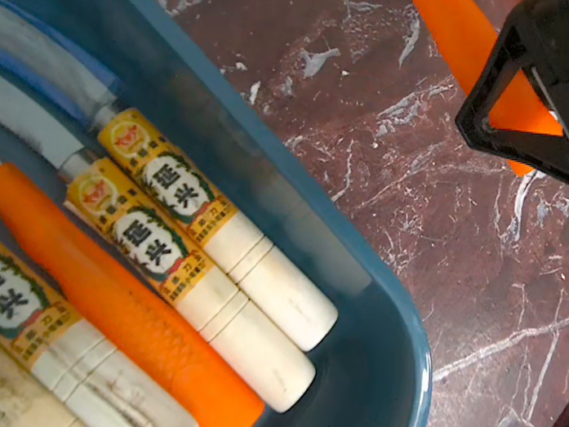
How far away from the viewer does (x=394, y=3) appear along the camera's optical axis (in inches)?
12.60

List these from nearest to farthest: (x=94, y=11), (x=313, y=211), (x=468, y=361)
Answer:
(x=313, y=211) → (x=94, y=11) → (x=468, y=361)

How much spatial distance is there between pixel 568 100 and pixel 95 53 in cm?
21.3

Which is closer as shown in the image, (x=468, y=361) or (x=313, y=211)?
(x=313, y=211)

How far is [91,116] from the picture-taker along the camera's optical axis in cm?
26.9

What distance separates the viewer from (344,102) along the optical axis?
1.004 ft

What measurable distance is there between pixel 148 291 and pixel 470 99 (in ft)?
0.517

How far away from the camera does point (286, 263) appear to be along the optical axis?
0.264 meters

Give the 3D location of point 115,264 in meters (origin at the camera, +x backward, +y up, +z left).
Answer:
(-0.263, -0.019, 0.066)

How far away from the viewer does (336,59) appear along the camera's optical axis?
1.013ft

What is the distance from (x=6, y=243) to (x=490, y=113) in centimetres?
20.3

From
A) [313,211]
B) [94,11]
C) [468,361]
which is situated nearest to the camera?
[313,211]

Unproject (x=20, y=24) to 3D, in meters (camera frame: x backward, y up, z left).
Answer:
(-0.273, 0.079, 0.109)

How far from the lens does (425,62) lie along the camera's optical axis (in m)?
0.318

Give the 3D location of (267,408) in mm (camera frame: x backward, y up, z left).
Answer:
(-271, -83, 4)

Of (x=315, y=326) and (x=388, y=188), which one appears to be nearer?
(x=315, y=326)

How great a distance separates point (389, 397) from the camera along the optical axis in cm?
23.3

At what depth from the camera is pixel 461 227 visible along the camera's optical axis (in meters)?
0.309

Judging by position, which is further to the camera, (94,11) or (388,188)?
(388,188)

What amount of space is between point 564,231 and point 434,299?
102mm

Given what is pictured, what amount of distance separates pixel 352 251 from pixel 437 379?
116 millimetres

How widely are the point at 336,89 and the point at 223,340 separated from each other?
13.7 cm

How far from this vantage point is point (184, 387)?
0.254 m
